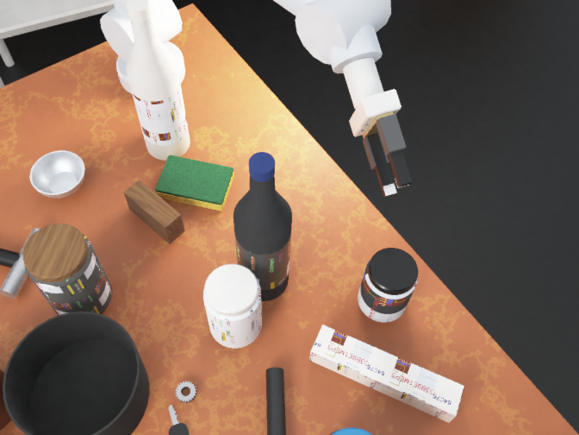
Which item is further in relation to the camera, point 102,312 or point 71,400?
point 102,312

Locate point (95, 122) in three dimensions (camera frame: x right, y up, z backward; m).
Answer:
(-0.347, 0.170, -1.120)

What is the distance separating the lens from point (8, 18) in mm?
1544

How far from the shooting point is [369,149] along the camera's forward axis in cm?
93.0

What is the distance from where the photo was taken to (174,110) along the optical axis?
988 mm

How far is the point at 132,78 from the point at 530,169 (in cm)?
138.0

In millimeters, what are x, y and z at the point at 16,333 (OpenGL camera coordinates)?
(-399, -169, -913)

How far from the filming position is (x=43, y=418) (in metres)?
0.848

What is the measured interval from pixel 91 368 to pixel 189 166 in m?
0.357

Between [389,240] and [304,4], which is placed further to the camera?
[389,240]

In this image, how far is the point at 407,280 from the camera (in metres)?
0.854

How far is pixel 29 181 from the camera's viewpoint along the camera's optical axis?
1.050m

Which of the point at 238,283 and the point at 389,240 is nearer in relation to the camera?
the point at 238,283

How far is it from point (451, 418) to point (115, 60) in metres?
0.862

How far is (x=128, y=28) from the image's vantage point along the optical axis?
1.022 meters

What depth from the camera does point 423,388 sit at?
85.0 centimetres

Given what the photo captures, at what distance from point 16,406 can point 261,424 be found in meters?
0.319
